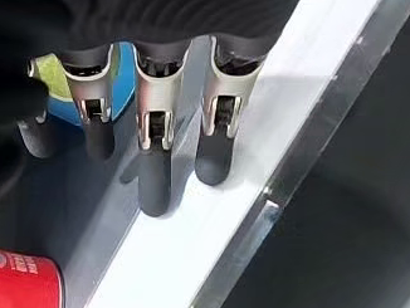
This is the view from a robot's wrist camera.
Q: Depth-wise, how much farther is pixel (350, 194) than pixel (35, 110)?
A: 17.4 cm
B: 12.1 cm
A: B: 12.1 cm
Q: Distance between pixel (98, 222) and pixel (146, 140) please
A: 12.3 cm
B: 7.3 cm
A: A: 12.3 cm
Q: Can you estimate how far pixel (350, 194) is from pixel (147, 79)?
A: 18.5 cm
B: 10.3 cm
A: B: 10.3 cm
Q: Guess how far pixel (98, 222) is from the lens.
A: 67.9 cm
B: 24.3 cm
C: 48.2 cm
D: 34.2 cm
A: B: 24.3 cm
